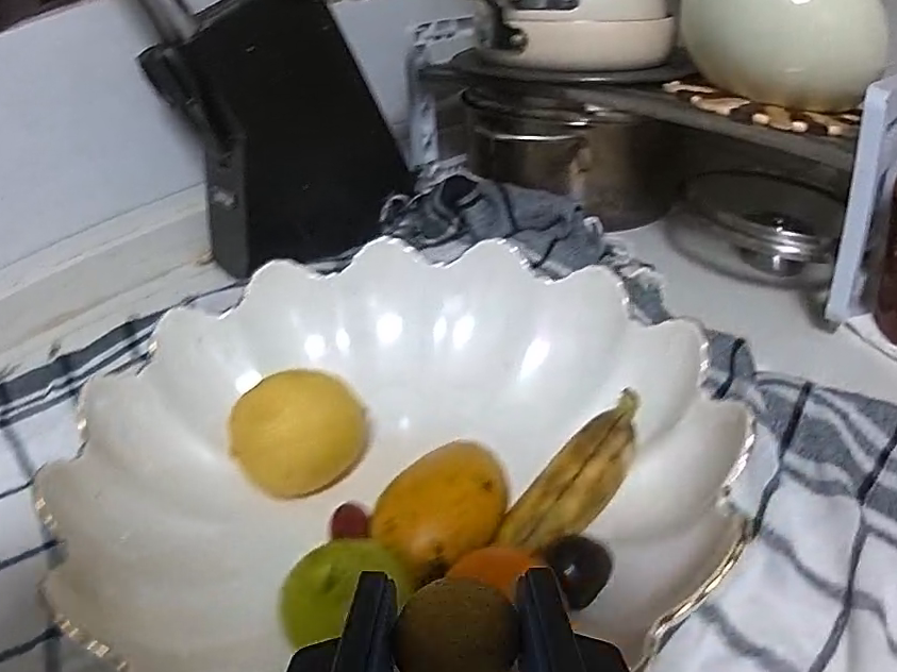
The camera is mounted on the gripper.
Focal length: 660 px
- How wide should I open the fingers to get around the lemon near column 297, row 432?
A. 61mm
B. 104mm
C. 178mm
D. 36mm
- A
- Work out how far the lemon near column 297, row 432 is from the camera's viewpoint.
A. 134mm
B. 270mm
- B
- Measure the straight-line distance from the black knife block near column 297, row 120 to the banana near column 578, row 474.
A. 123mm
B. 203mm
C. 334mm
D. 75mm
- C
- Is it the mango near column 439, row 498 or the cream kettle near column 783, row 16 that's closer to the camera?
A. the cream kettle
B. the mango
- B
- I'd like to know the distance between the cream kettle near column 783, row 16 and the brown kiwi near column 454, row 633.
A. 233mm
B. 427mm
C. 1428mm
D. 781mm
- B
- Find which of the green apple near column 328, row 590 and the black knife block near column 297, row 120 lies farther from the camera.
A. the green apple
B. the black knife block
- B
